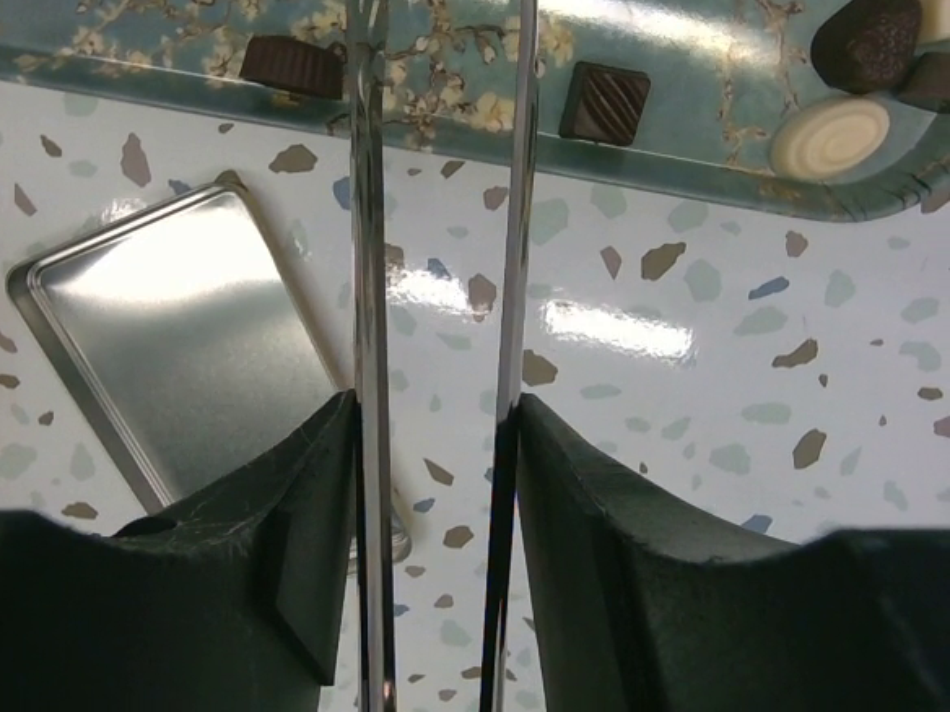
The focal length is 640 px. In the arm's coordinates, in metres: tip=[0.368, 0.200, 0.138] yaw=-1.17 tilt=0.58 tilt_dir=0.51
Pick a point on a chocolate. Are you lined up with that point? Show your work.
Chocolate: pixel (604, 95)
Spot straight below the gripper: (462, 286)
Gap right in the picture: about 0.050 m
Gap up in the picture: about 0.074 m
Picture right, in the arm's axes = (cos(yaw), sin(yaw)) = (cos(-1.17), sin(-1.17)) = (0.390, -0.921)
Picture up, in the arm's axes = (-sin(yaw), cos(yaw)) = (0.921, 0.390)
Move = gap right * picture right + gap up * picture up = 0.050 * (0.390, -0.921) + 0.074 * (0.921, 0.390) = (0.088, -0.017) m
Target = tip + move = (0.368, 0.200) + (0.088, -0.017) = (0.456, 0.183) m
Distance to move = sqrt(0.088^2 + (-0.017)^2) = 0.090 m
Lined up (within 0.02 m)? 0.090 >= 0.02, so no
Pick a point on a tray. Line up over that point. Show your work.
Tray: pixel (186, 353)
Spot straight below the gripper: (462, 286)
Gap right in the picture: about -0.124 m
Gap up in the picture: about -0.033 m
Picture right, in the arm's axes = (cos(yaw), sin(yaw)) = (cos(-1.17), sin(-1.17)) = (0.390, -0.921)
Picture up, in the arm's axes = (-sin(yaw), cos(yaw)) = (0.921, 0.390)
Move = gap right * picture right + gap up * picture up = -0.124 * (0.390, -0.921) + (-0.033) * (0.921, 0.390) = (-0.079, 0.101) m
Target = tip + move = (0.368, 0.200) + (-0.079, 0.101) = (0.289, 0.301) m
Distance to move = sqrt((-0.079)^2 + 0.101^2) = 0.128 m
Lined up before the move (within 0.02 m)? 0.128 >= 0.02, so no
